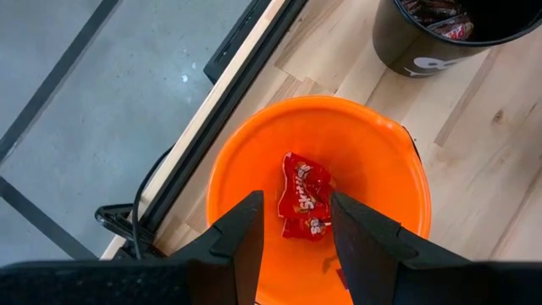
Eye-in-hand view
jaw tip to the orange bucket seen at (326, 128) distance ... 14.7 cm
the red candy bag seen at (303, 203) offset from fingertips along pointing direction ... 16.6 cm
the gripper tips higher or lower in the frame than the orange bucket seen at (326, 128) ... lower
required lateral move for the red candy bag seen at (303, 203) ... right
